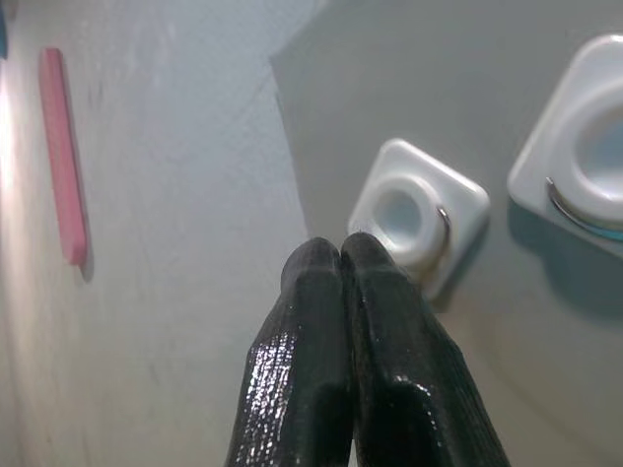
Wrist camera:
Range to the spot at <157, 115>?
That's 10.8 in.

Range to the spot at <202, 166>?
That's 9.1 in.

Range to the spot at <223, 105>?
That's 8.3 in.

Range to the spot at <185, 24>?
That's 9.3 in.

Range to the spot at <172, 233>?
That's 10.6 in.

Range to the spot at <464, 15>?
That's 4.3 in.

